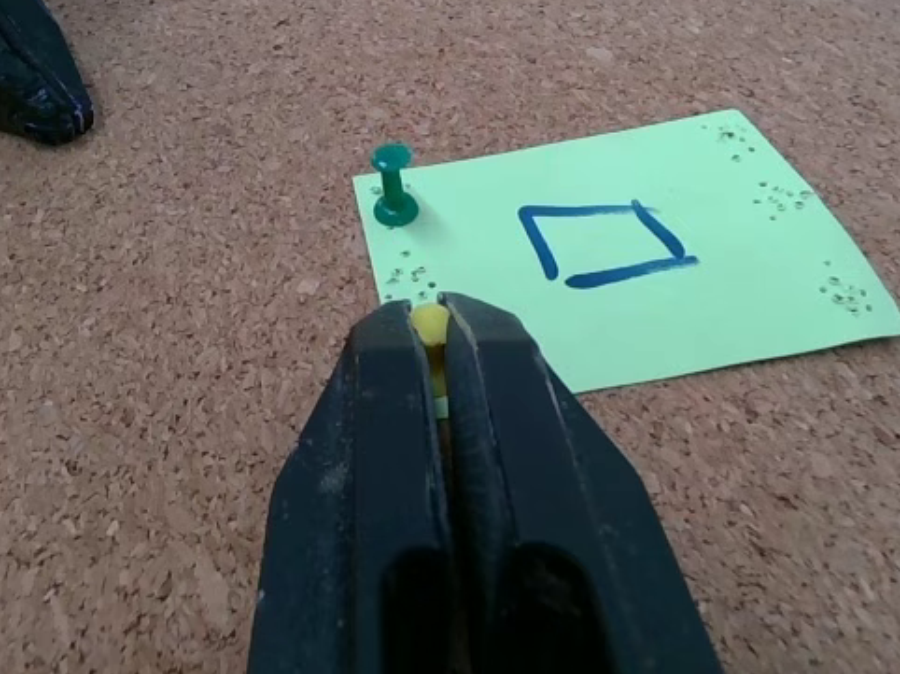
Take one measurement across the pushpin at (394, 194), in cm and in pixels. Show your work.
Actual size ≈ 1.4 cm
Endpoints: (393, 144), (396, 226)
Size in pixels = √((396 − 393)² + (226 − 144)²) = 82 px
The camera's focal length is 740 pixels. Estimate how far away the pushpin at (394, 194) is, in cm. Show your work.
Depth = focal length × actual size / size in pixels = 740 × 1.4 / 82 = 12.6 cm
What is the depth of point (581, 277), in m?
0.12
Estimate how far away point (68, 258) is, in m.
0.12
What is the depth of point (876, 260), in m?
0.12
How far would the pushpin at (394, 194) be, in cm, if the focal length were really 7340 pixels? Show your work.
Depth = focal length × actual size / size in pixels = 7340 × 1.4 / 82 = 125.3 cm
